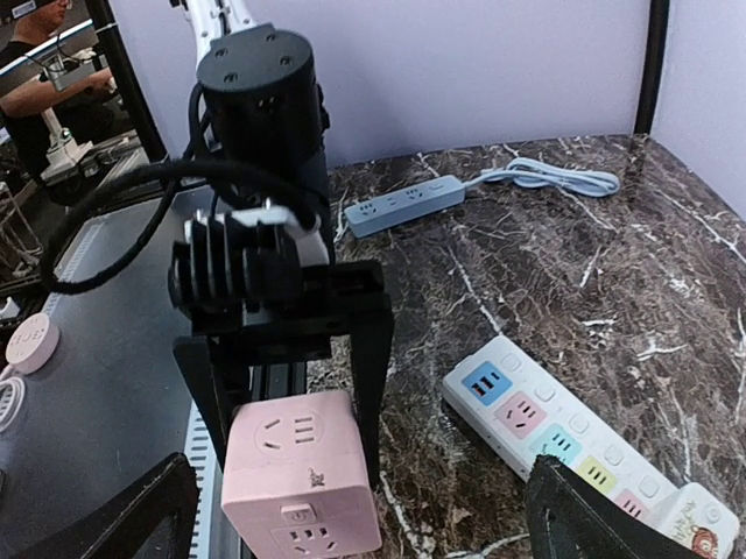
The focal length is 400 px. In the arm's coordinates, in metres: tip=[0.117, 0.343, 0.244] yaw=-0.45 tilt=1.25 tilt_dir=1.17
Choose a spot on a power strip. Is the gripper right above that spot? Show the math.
Power strip: at (519, 408)
Spot straight below the gripper: (388, 531)
Gap right in the picture ~ 0.103 m
Gap up in the picture ~ 0.114 m
Picture right, in the arm's axes = (cos(yaw), sin(yaw)) = (cos(-0.45), sin(-0.45)) = (0.900, -0.435)
Picture up, in the arm's axes = (-sin(yaw), cos(yaw)) = (0.435, 0.900)
Move = gap right * picture right + gap up * picture up = 0.103 * (0.900, -0.435) + 0.114 * (0.435, 0.900) = (0.142, 0.058) m
New position = tip + move = (0.117, 0.343) + (0.142, 0.058) = (0.259, 0.401) m
Distance to move = sqrt(0.142**2 + 0.058**2) = 0.153 m
Lined up (within 0.02 m)? 0.153 >= 0.02, so no
